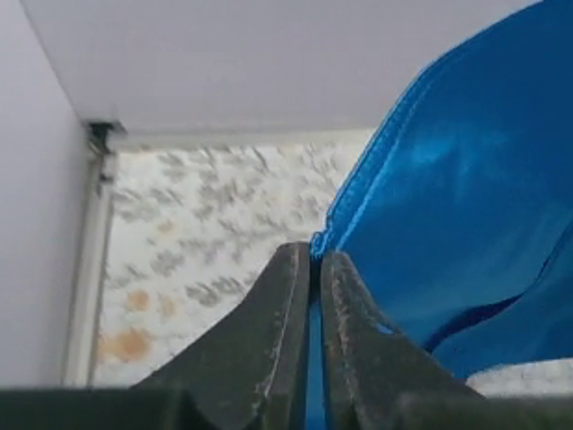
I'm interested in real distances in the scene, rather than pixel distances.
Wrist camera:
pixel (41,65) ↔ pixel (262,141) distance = 207 millimetres
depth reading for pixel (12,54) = 554 millimetres
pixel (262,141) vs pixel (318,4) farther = Pixel (262,141)
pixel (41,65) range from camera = 613 millimetres
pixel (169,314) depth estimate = 611 millimetres
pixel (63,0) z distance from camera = 573 millimetres
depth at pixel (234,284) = 622 millimetres
